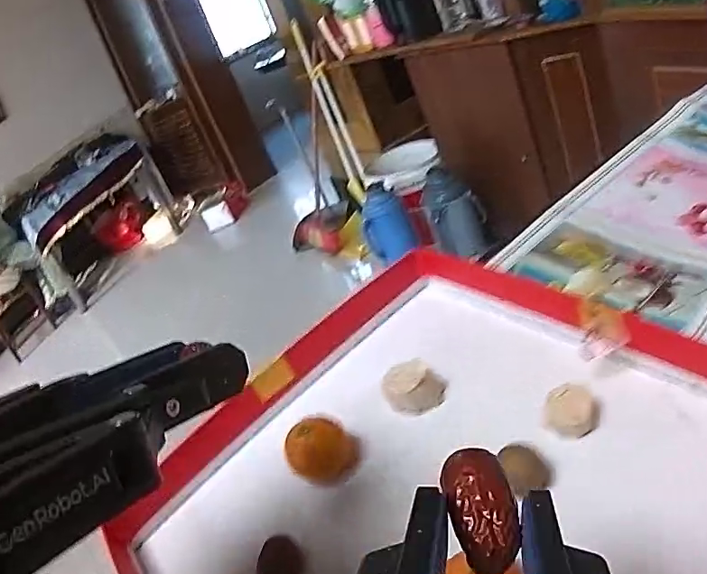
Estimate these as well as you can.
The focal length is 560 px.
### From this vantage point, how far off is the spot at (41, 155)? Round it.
4.2 m

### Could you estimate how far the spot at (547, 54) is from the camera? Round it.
1.3 m

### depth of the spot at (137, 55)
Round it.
4.2 m

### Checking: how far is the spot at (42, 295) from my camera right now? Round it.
3.4 m

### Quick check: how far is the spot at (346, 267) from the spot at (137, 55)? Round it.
3.4 m

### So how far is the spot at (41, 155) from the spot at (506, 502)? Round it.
5.1 m

